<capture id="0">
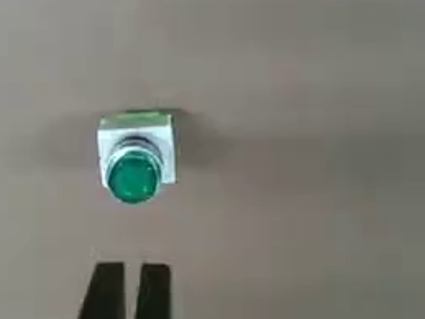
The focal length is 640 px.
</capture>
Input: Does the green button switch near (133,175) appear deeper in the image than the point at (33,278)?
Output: no
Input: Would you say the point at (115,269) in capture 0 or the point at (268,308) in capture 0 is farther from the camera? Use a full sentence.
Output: Between the point at (268,308) in capture 0 and the point at (115,269) in capture 0, the one that lies farther from the camera is the point at (268,308) in capture 0.
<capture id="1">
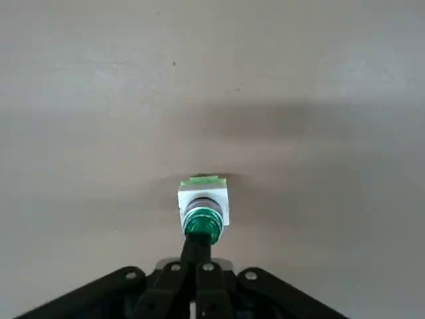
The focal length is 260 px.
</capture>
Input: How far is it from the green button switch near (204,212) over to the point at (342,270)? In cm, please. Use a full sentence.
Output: The distance from the green button switch near (204,212) to the point at (342,270) is 17.4 cm.
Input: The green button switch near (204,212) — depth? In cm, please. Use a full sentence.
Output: The estimated depth of the green button switch near (204,212) from the camera is 17.3 cm.
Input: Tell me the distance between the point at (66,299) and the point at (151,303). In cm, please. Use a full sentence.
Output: The direct distance between the point at (66,299) and the point at (151,303) works out to 3.4 cm.
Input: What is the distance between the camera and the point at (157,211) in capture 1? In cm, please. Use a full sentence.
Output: The point at (157,211) in capture 1 appears at a camera distance of 23.7 cm.
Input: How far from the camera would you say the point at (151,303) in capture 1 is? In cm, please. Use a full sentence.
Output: The distance between the lens and the point at (151,303) in capture 1 is 7.9 cm.
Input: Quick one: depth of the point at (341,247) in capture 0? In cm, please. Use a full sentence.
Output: In camera coordinates, the point at (341,247) in capture 0 has a depth of 38.4 cm.
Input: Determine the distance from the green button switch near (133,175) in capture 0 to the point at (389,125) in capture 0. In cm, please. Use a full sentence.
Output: The direct distance between the green button switch near (133,175) in capture 0 and the point at (389,125) in capture 0 works out to 15.8 cm.
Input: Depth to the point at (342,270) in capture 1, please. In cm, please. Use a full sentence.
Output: The z-distance from the camera to the point at (342,270) in capture 1 is 25.5 cm.
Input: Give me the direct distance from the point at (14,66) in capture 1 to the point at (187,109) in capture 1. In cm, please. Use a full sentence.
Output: The direct distance between the point at (14,66) in capture 1 and the point at (187,109) in capture 1 works out to 14.2 cm.
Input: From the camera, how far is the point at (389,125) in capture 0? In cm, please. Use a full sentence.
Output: The estimated depth of the point at (389,125) in capture 0 from the camera is 36.5 cm.
